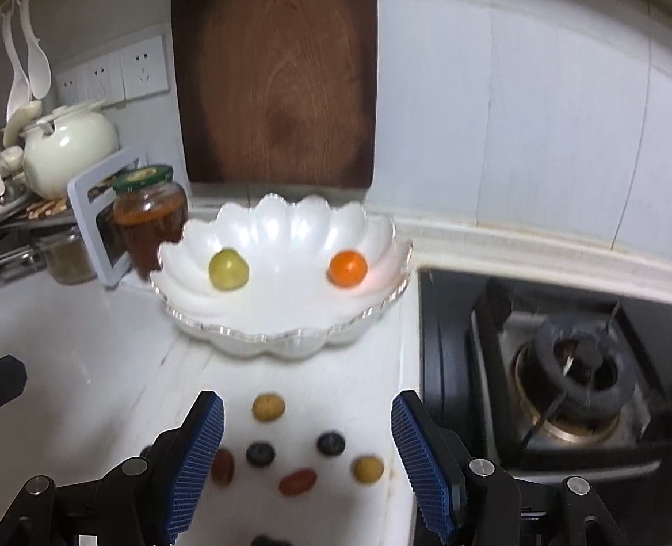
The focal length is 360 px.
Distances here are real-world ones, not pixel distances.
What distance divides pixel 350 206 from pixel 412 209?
0.299ft

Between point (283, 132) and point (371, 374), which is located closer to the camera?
point (371, 374)

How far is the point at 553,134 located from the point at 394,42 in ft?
0.79

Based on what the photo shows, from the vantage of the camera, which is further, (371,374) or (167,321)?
(167,321)

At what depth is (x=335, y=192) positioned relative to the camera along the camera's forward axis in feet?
1.63

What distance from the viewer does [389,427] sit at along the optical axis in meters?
0.27

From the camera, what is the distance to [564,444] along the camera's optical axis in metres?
0.23

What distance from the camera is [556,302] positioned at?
0.34 metres

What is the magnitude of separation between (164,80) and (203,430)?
51.5 centimetres

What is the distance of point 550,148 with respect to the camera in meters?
0.40

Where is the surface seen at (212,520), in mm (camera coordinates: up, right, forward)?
(-177, -86, 197)

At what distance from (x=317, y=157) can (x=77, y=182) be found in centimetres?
30.3

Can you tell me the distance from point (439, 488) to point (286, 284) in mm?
370

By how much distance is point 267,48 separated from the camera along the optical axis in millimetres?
369

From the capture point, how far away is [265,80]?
15.48 inches

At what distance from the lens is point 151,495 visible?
0.06m

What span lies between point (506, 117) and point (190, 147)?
43.4cm

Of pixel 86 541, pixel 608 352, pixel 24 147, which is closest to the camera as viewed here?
pixel 86 541

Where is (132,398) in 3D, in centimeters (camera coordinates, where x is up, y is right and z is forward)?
(-11.8, -19.5, 28.4)

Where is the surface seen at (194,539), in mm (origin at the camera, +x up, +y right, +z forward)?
(-187, -96, 182)

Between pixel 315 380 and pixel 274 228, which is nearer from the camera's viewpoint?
pixel 315 380

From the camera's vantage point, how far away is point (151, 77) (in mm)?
420

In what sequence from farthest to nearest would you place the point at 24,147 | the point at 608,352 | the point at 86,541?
the point at 24,147 → the point at 608,352 → the point at 86,541
